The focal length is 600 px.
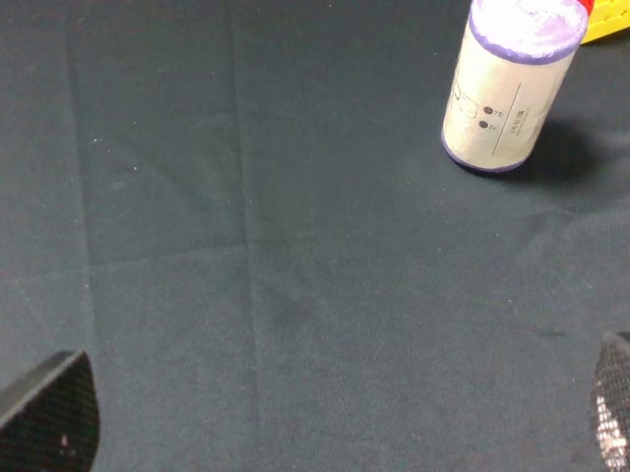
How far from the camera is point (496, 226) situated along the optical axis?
0.405m

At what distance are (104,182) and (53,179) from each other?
0.037m

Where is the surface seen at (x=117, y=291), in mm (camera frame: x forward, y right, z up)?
(386, -126, -38)

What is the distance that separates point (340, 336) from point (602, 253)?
18.1cm

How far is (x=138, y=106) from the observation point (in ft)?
1.532

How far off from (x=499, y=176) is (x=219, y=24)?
0.880 ft

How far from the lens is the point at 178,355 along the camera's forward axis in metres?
0.363

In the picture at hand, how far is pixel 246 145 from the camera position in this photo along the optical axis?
0.445 m

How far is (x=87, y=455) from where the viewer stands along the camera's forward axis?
104 millimetres

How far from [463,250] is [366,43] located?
0.204m

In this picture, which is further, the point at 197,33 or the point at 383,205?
the point at 197,33

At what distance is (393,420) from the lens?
341 millimetres

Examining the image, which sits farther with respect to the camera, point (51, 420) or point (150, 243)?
point (150, 243)

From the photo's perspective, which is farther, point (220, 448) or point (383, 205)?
point (383, 205)

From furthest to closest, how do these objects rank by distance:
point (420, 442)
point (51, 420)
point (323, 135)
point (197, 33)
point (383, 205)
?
point (197, 33) → point (323, 135) → point (383, 205) → point (420, 442) → point (51, 420)

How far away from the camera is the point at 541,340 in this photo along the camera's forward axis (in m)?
0.364

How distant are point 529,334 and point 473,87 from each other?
15.4 cm

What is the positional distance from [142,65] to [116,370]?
0.838 feet

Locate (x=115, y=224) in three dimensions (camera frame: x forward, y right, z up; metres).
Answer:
(0.412, -0.136, 0.006)

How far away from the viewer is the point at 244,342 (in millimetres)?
366

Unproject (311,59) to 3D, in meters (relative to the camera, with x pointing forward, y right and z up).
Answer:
(0.490, -0.002, 0.142)

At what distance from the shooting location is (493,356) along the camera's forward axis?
359 millimetres

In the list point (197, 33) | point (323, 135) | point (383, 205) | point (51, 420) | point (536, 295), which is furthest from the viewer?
point (197, 33)
